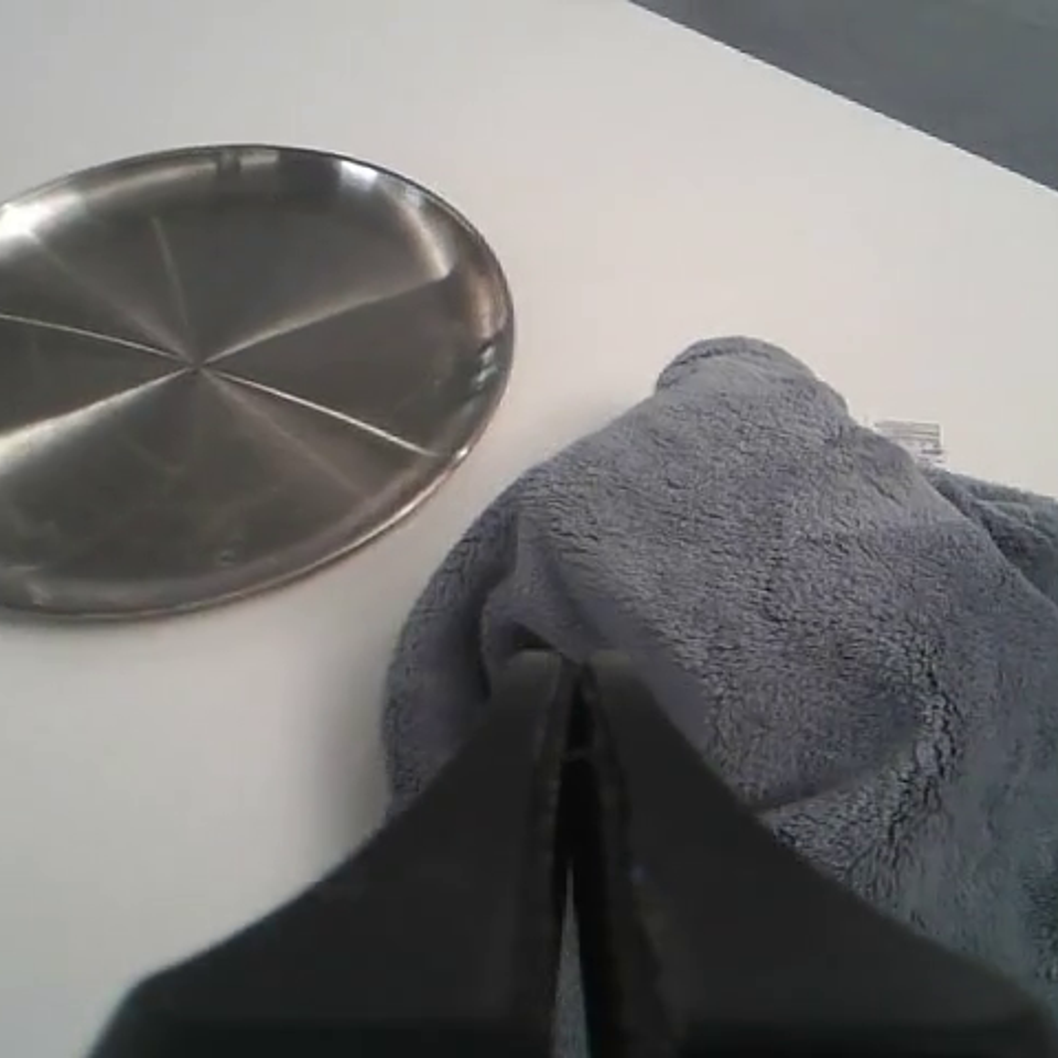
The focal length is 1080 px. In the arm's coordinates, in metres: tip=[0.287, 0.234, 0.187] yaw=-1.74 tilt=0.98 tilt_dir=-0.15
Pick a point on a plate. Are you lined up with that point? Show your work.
Plate: pixel (166, 364)
Going straight down, the gripper lands: below the picture
Error right in the picture ≈ -0.166 m
Error up in the picture ≈ 0.263 m
Picture right, in the arm's axes = (cos(yaw), sin(yaw)) = (cos(-1.74), sin(-1.74)) = (-0.168, -0.986)
Picture up, in the arm's axes = (-sin(yaw), cos(yaw)) = (0.986, -0.168)
Move = error right · picture right + error up · picture up = -0.166 · (-0.168, -0.986) + 0.263 · (0.986, -0.168) = (0.287, 0.119) m
New position = tip + move = (0.287, 0.234) + (0.287, 0.119) = (0.574, 0.353) m
Distance to move = √(0.287² + 0.119²) = 0.311 m
Lined up (within 0.02 m)? 0.311 ≥ 0.02, so no
